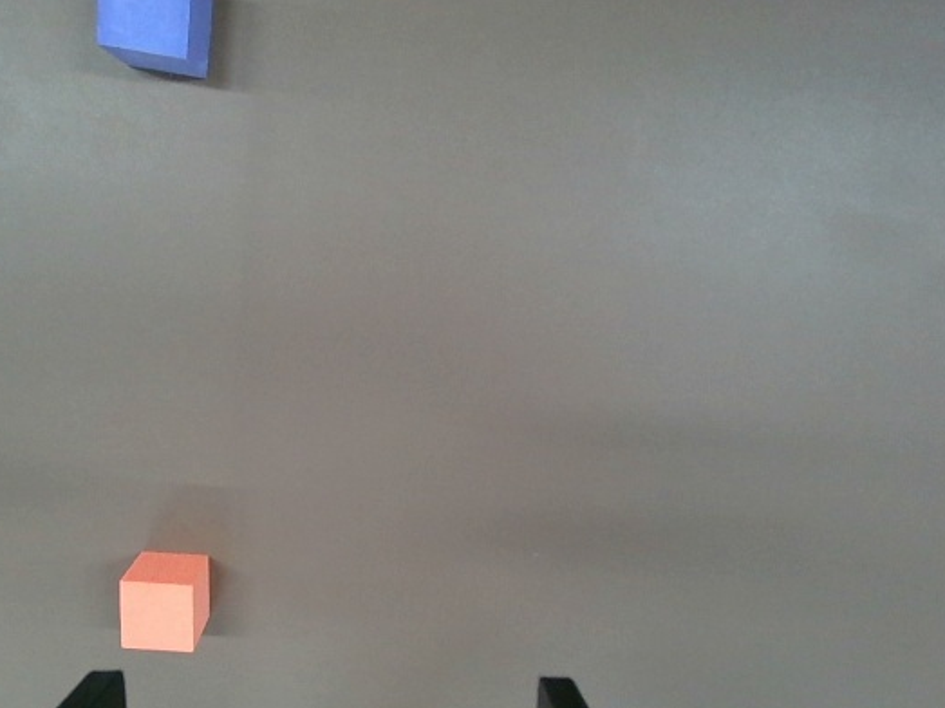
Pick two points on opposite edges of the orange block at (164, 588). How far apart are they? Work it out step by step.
Real size ≈ 8.5 cm
Endpoints: (163, 650), (166, 551)
Apparent size = √((166 - 163)² + (650 - 551)²) = 99 px
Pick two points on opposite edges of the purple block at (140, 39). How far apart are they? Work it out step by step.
Real size ≈ 7.8 cm
Endpoints: (96, 39), (210, 39)
Apparent size = 210 - 96 = 114 px
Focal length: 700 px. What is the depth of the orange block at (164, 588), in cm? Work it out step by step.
Depth = focal length · real size / apparent size = 700 · 8.5 / 99 = 60.1 cm
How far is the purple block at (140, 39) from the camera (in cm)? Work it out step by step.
Depth = focal length · real size / apparent size = 700 · 7.8 / 114 = 47.9 cm
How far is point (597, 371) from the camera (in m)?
0.59
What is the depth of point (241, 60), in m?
0.52
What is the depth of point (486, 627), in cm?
65.1
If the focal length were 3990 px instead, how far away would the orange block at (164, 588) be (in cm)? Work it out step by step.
Depth = focal length · real size / apparent size = 3990 · 8.5 / 99 = 342.6 cm
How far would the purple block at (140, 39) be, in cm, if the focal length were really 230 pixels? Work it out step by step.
Depth = focal length · real size / apparent size = 230 · 7.8 / 114 = 15.7 cm
